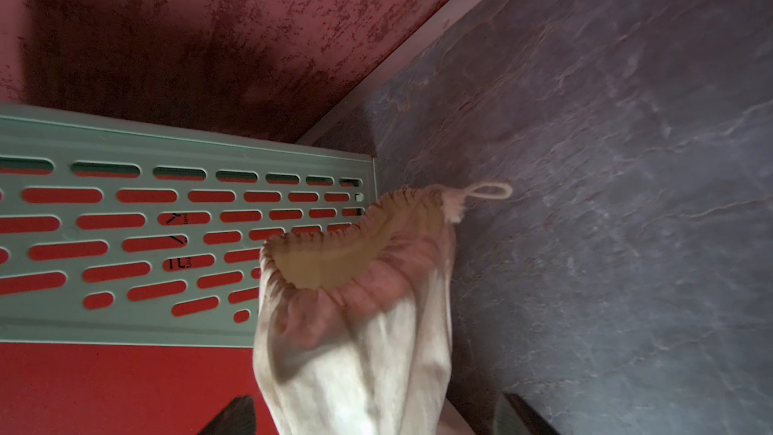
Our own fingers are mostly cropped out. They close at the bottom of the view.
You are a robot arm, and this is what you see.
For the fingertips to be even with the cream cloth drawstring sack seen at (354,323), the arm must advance 0.01 metres.
